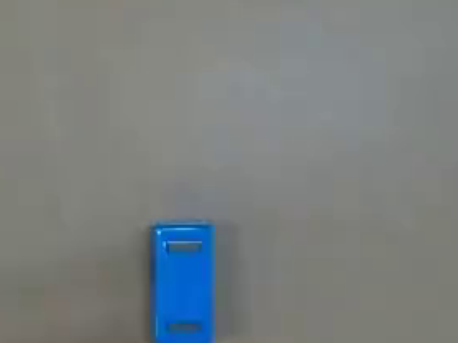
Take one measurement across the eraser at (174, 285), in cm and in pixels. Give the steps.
Real size ≈ 5.6 cm
Edge pixels: (150, 285), (214, 285)
Size in the image = 214 − 150 = 64 px
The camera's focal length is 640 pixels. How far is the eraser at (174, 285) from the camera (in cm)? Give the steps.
Depth = focal length × real size / size in the image = 640 × 5.6 / 64 = 56.0 cm
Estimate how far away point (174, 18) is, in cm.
56.9
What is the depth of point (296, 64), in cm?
57.1
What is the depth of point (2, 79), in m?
0.576
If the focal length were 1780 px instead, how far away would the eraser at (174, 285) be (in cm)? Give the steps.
Depth = focal length × real size / size in the image = 1780 × 5.6 / 64 = 155.8 cm
